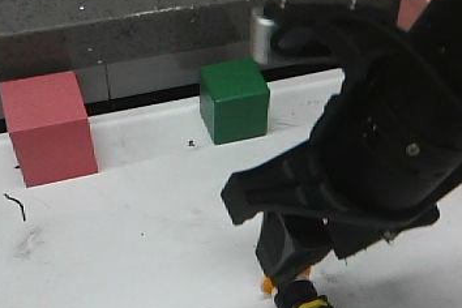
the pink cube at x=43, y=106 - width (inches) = 2.2
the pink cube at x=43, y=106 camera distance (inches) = 19.1
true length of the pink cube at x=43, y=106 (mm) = 82
